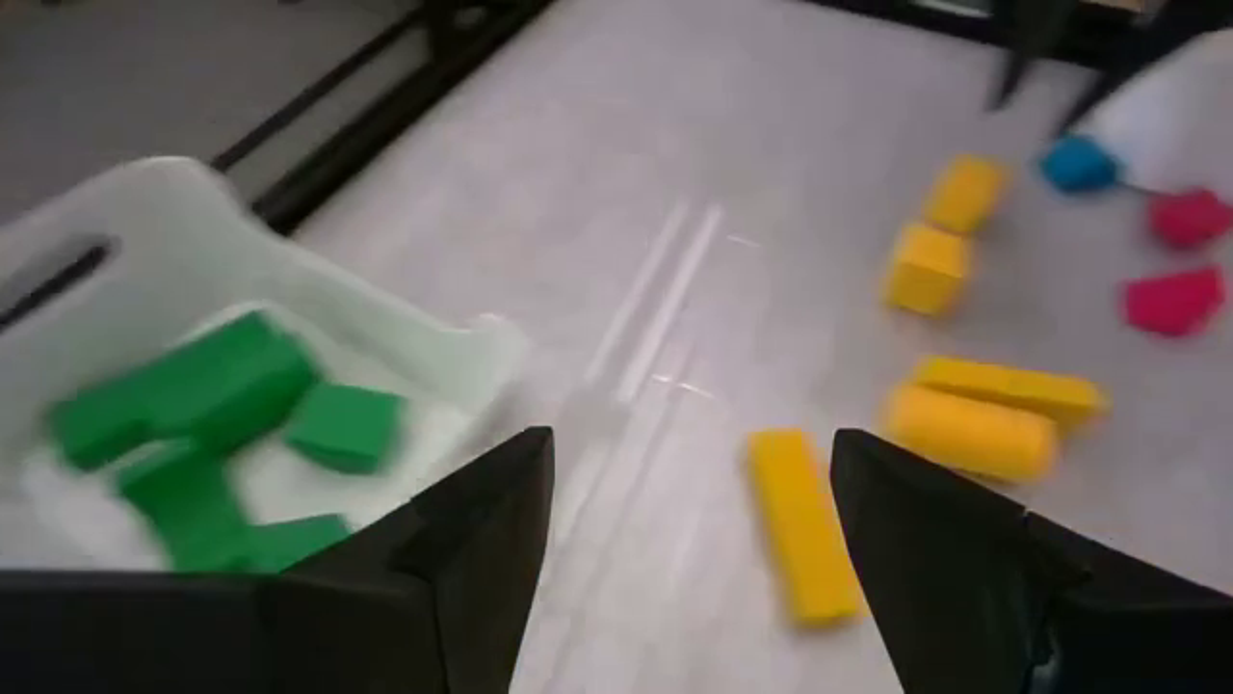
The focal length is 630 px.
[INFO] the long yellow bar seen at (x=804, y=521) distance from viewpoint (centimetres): 24.1
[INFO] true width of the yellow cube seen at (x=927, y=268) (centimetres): 3.6
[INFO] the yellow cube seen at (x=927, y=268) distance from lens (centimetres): 30.3
